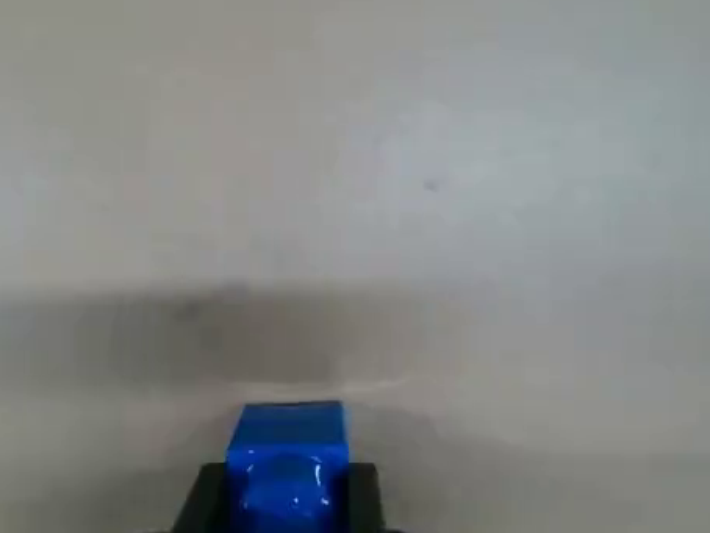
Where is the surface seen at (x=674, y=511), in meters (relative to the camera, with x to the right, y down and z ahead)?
(0.101, 0.078, 0.194)

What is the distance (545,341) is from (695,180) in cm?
6.8

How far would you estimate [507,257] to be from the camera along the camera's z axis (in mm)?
192

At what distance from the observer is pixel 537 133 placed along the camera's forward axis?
191mm

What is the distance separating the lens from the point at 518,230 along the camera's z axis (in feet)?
0.629

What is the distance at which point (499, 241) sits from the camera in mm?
192

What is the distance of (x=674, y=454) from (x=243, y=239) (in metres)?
0.152

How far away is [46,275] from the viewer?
19.1cm

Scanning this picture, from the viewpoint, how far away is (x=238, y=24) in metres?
0.189

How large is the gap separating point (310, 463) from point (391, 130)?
0.104m

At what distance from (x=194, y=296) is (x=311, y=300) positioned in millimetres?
38

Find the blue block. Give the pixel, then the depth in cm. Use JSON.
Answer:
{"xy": [286, 497], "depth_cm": 13.5}

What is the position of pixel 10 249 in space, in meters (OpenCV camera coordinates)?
(-0.112, -0.006, 0.190)

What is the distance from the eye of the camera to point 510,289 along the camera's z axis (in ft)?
0.630

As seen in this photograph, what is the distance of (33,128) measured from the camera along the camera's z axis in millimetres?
189
